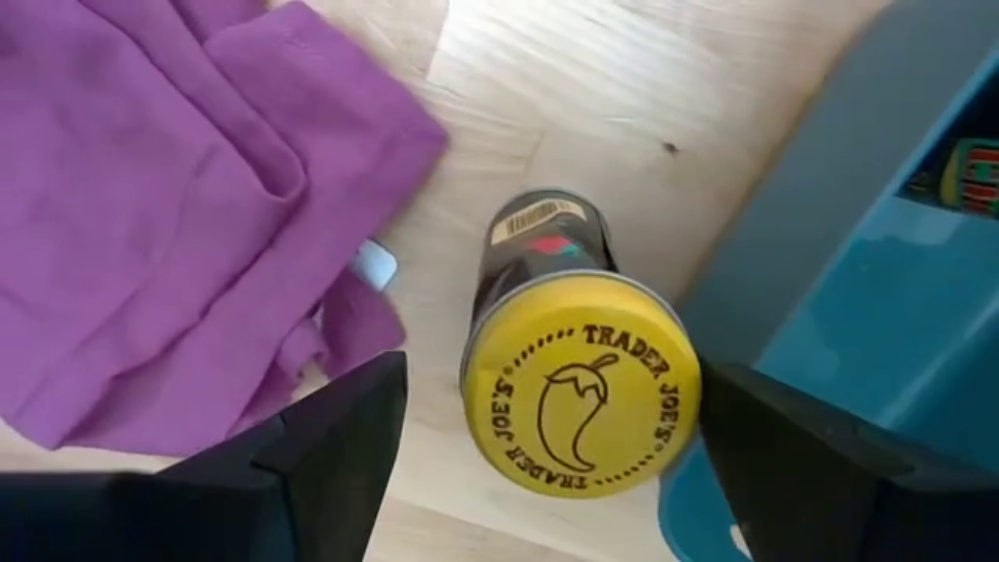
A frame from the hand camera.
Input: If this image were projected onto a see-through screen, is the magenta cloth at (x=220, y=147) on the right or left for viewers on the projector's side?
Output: Left
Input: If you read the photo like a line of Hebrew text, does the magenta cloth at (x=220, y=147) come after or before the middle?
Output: After
